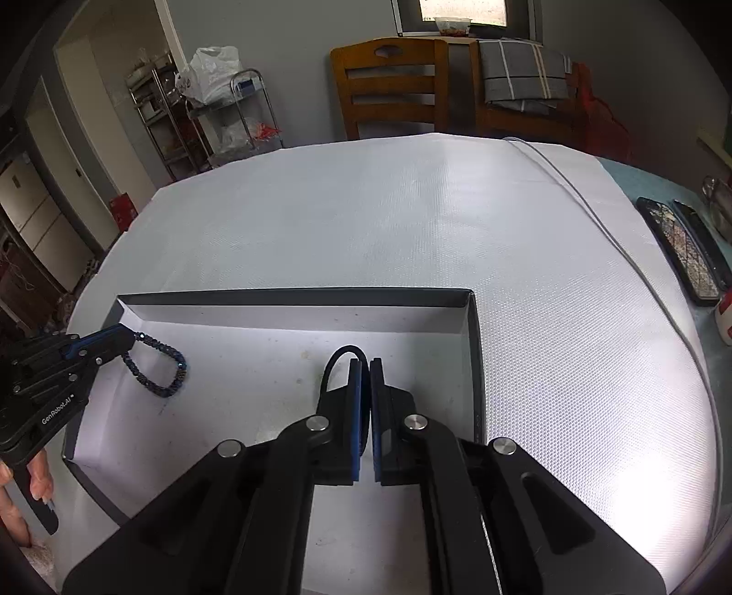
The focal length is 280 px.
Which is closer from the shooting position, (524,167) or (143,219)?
(524,167)

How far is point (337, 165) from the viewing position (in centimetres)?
31.8

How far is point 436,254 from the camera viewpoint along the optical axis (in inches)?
8.07

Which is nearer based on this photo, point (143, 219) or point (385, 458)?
point (385, 458)

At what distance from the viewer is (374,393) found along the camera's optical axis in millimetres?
95

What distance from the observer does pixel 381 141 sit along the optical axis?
34.6cm

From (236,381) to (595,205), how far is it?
368 millimetres

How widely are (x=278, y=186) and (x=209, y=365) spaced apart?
0.233 m

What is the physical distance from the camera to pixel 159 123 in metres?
1.481

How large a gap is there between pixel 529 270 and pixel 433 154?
19.8 cm

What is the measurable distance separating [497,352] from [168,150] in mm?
2636

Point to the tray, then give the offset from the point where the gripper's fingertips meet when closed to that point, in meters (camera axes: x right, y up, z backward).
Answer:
[293,298], offset (-0.041, 0.038, -0.028)

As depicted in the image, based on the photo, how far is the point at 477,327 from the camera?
0.120 metres

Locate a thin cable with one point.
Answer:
(588,208)

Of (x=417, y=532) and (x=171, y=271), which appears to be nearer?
(x=417, y=532)

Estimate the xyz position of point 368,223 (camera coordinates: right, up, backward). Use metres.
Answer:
(0.005, 0.067, -0.239)

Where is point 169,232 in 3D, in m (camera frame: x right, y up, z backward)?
(-0.264, 0.093, -0.313)

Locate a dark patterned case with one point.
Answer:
(686,252)

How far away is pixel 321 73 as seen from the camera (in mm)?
794

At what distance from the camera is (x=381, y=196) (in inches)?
10.30
